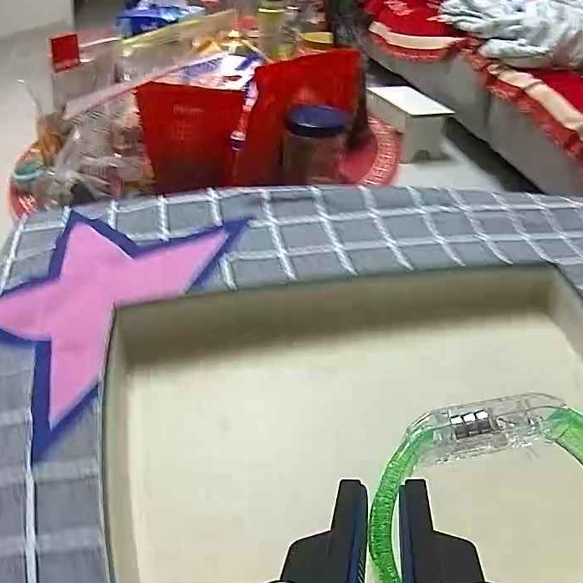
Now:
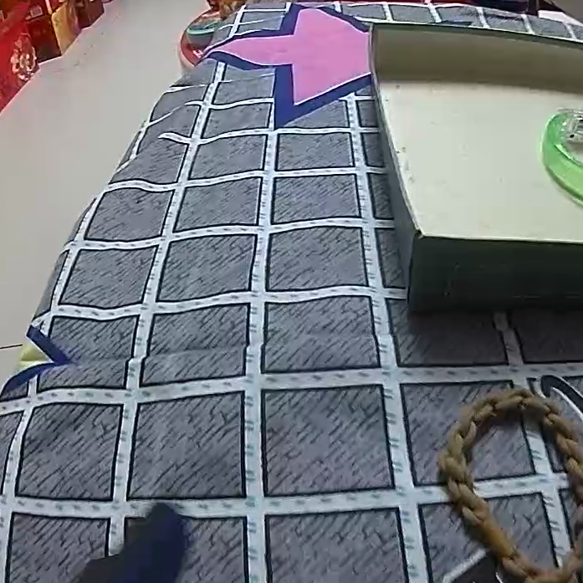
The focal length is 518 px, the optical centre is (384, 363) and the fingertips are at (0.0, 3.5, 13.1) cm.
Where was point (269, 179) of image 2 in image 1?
[31, 551]
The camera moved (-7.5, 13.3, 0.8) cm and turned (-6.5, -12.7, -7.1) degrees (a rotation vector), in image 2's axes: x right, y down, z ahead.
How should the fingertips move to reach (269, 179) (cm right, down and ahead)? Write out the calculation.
Same point in image 1: (31, 551)
Lens distortion: too large to triangulate
Depth by eye ≈ 22.6 cm
Right of the camera ≈ -5.4 cm
Down from the camera ≈ -8.6 cm
Offset = (right, down, depth) − fingertips = (-5.4, -8.6, 22.6) − (0.0, 3.5, 13.1) = (-5.4, -12.1, 9.5) cm
Between the fingers? no
